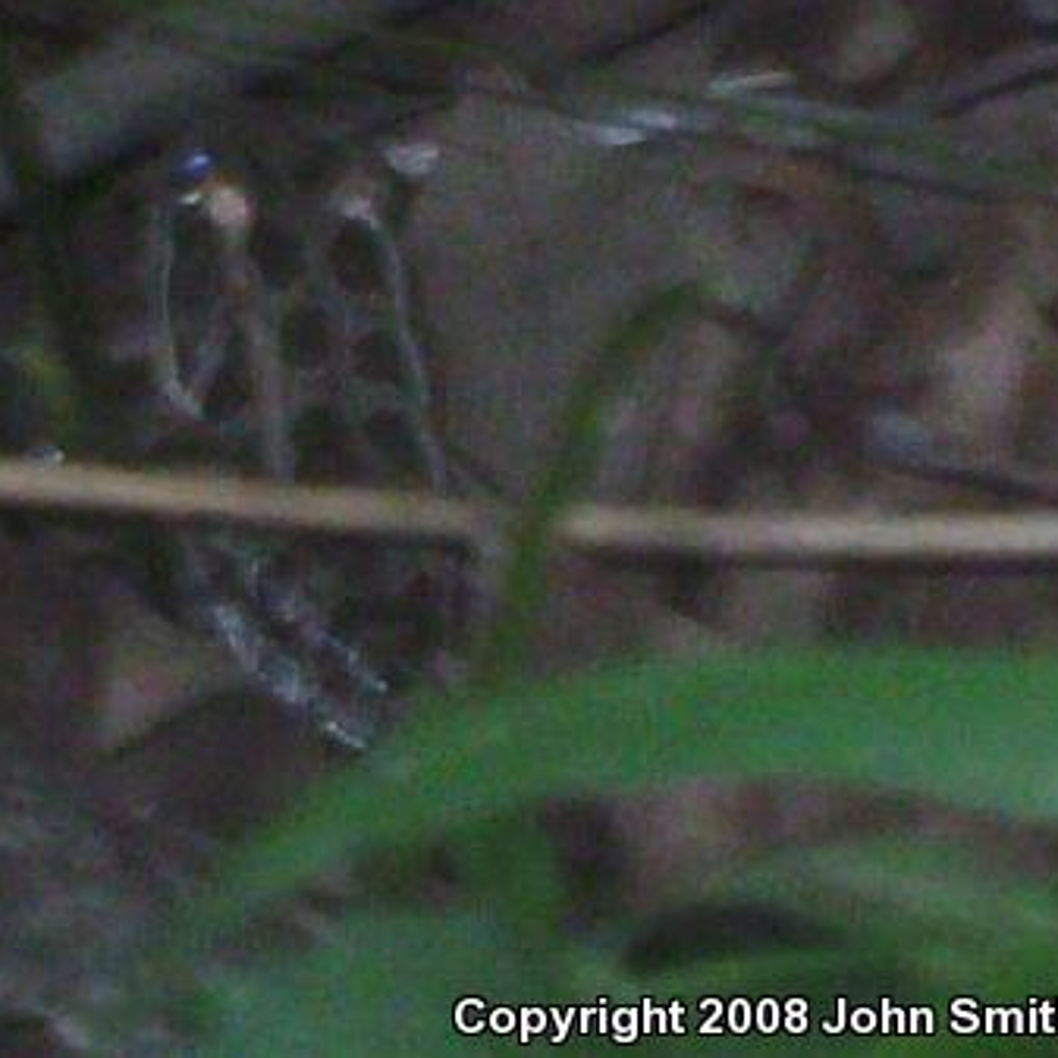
Prompt: Given the green leaf seen at <576, 466> and the frog seen at <277, 397>, return the one farther from the camera. Tell me briefly.
Response: The frog, by depth.

Prompt: Report the longest visible dimension of the frog seen at <277, 397>. Report lengths in mm. A rough figure will do. Tell me briefly.
Response: That's around 80 millimetres.

Prompt: Could you work out the distance between the green leaf seen at <576, 466> and the frog seen at <277, 397> in mm? A rough figure will do. Tell me briefly.
Response: Around 156 millimetres, point to point.

